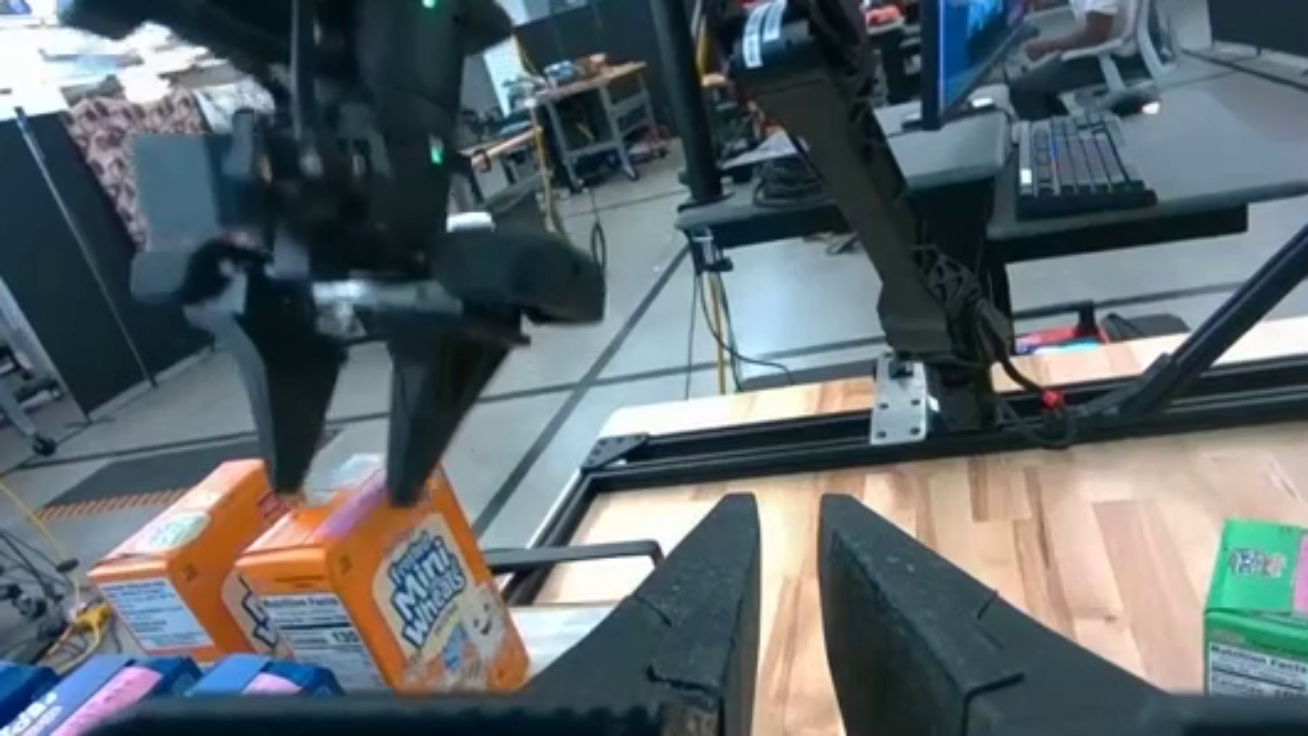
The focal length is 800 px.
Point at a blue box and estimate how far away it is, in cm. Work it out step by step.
Pixel: (260, 668)
Endpoints: (206, 675), (331, 675)
Apparent size = 331 - 206 = 125 px
Actual size ≈ 3.4 cm
Depth = focal length × actual size / apparent size = 800 × 3.4 / 125 = 21.8 cm
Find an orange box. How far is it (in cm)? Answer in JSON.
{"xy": [366, 569], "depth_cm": 29.0}
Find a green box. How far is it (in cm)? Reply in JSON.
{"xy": [1264, 613], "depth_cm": 32.7}
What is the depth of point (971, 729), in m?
0.058
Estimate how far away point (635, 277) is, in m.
4.498
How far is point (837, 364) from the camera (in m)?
2.928
